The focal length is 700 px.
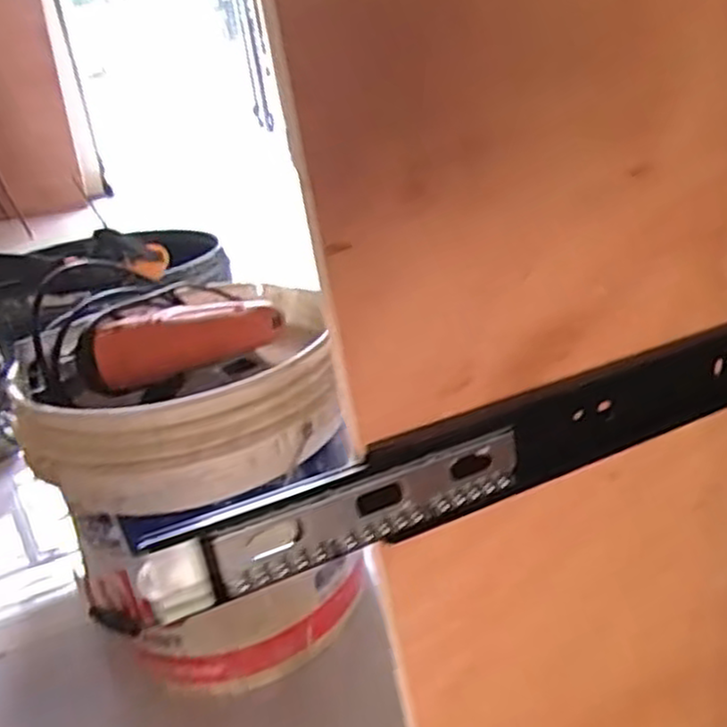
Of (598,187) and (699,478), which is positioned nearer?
(598,187)

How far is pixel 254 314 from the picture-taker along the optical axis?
2.202ft

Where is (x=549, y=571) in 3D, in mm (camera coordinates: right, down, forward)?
(91, 101, 340)

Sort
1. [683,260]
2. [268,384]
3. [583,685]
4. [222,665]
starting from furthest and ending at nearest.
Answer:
[222,665] → [268,384] → [583,685] → [683,260]

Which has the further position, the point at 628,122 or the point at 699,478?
the point at 699,478

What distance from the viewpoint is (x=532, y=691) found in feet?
1.217

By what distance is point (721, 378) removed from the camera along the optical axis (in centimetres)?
33.3

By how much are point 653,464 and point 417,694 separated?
15.7 cm

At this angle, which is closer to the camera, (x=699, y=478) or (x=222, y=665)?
(x=699, y=478)

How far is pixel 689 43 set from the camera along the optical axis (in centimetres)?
25.6

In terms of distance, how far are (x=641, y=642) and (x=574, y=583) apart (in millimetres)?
83

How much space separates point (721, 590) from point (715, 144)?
0.271 metres

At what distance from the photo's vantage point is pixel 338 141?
233 millimetres

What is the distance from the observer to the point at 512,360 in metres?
0.289

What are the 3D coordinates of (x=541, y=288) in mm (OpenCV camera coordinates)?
(73, -31, 281)

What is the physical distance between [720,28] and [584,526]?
9.27 inches

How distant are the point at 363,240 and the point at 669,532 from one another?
0.801ft

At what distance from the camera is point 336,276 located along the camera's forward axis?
25.2 cm

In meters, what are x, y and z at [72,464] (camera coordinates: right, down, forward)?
(-0.222, 0.077, 0.624)

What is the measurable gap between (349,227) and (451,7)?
81 millimetres

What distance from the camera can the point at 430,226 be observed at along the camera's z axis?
0.257 meters

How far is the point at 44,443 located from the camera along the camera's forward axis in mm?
628

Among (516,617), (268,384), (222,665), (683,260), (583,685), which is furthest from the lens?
(222,665)
